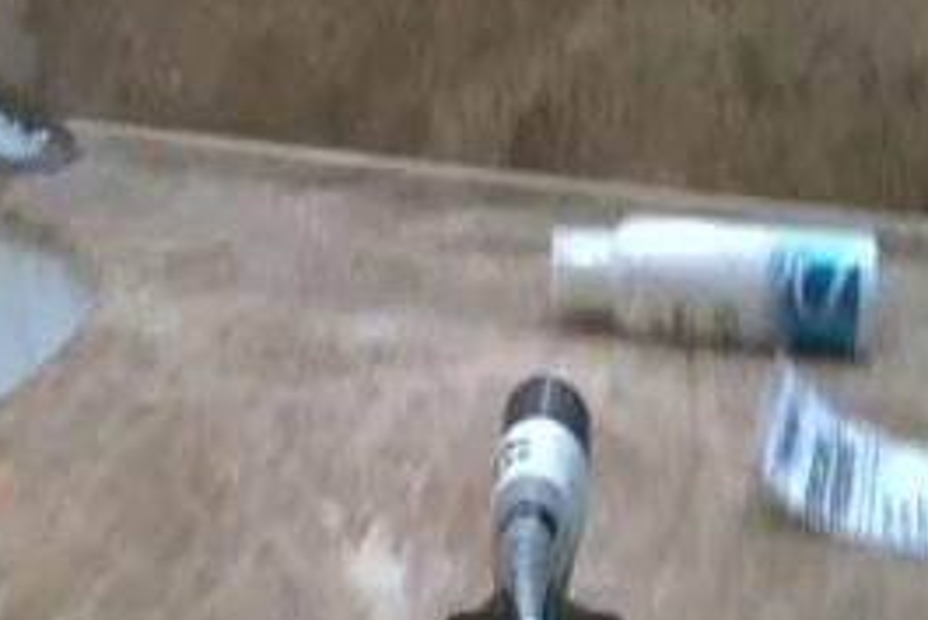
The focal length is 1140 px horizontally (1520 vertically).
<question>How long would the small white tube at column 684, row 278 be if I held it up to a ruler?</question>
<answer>about 5.4 inches</answer>
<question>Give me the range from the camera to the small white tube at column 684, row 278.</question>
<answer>about 19.2 inches</answer>
